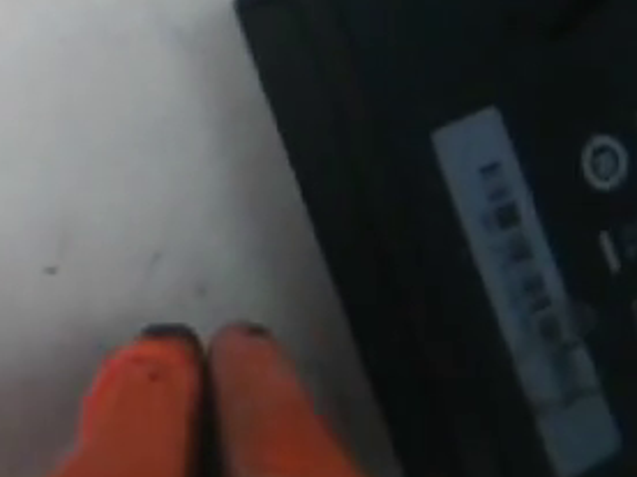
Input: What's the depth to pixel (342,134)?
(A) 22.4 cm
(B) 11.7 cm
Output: (B)
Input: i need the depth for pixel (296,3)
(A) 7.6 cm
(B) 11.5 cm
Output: (B)
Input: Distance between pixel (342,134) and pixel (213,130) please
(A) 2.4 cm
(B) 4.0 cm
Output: (A)
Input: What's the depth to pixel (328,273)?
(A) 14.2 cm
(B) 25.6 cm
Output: (A)
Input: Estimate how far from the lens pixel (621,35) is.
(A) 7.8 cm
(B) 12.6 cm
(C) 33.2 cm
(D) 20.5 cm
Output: (B)
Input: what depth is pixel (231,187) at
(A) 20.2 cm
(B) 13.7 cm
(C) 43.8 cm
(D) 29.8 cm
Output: (B)
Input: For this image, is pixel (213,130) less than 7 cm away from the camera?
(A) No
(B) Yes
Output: (A)
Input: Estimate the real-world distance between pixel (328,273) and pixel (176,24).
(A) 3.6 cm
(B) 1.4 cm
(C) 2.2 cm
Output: (A)
